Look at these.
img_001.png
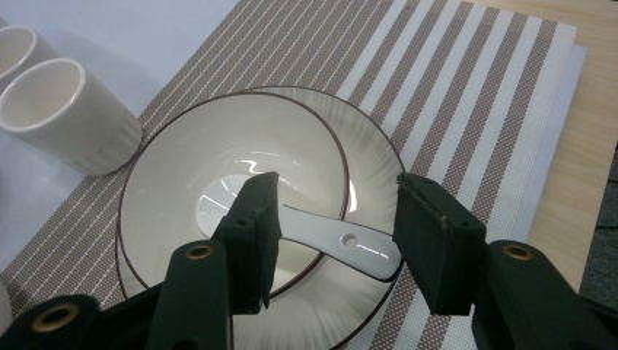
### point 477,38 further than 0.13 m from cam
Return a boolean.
true

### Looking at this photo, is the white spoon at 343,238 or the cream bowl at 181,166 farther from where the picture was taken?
cream bowl

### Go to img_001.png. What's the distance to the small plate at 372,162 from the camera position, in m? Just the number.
0.210

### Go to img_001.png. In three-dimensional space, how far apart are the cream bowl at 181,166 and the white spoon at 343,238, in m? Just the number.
0.111

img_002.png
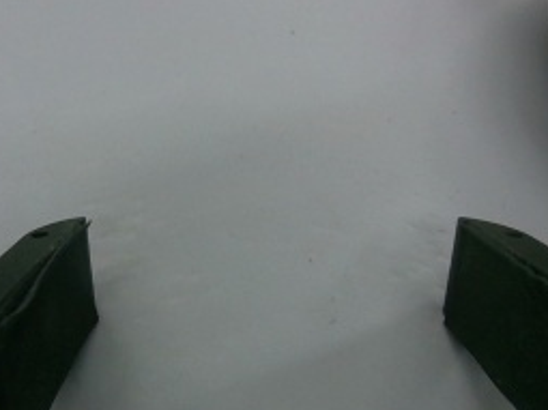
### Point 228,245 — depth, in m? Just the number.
0.116

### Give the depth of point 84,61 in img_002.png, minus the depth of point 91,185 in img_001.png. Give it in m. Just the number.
-0.115

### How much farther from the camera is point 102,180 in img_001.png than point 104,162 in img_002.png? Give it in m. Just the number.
0.132

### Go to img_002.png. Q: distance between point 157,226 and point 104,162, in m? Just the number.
0.025

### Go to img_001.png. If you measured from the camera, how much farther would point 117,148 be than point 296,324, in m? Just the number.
0.061

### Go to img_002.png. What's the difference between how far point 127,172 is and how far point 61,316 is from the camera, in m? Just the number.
0.049

